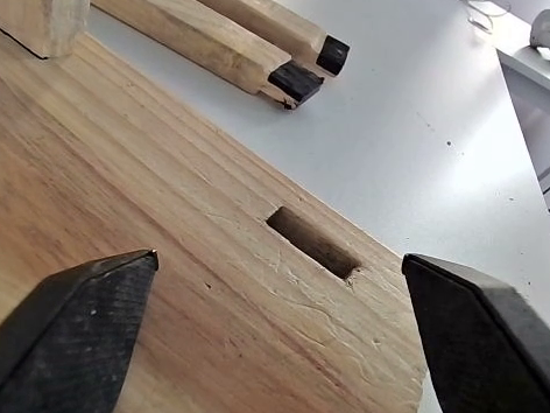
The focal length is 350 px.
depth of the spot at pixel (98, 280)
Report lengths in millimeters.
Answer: 70 millimeters
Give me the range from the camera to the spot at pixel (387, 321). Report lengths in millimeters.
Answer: 113 millimeters
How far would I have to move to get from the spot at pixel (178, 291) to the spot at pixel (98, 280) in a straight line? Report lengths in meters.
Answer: 0.030 meters
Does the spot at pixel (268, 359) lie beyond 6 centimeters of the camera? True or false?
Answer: True
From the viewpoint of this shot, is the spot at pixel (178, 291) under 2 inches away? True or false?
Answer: False
